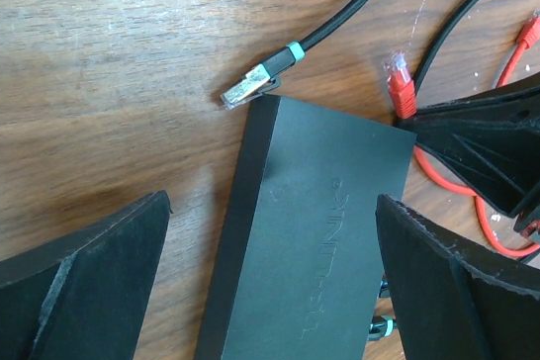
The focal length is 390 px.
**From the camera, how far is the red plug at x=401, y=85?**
21.8 centimeters.

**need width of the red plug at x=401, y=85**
1.4 centimeters.

